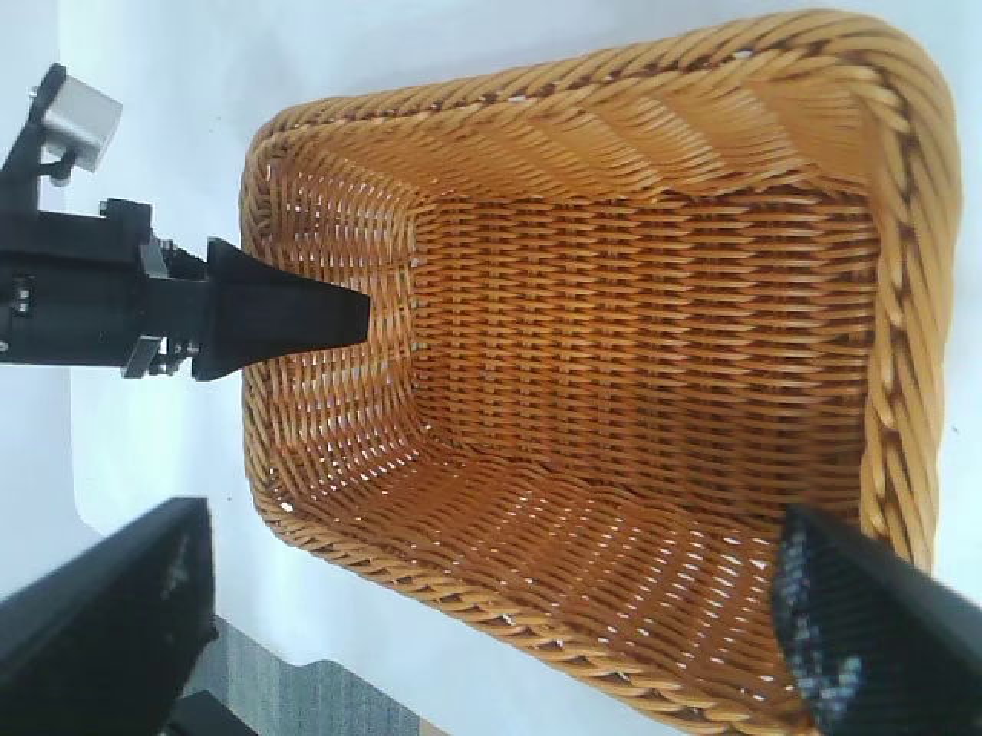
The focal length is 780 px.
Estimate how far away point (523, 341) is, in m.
0.343
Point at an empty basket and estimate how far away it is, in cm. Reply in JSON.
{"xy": [906, 307], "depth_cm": 17.4}
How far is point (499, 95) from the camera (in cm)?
24.8
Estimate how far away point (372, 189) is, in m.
0.356
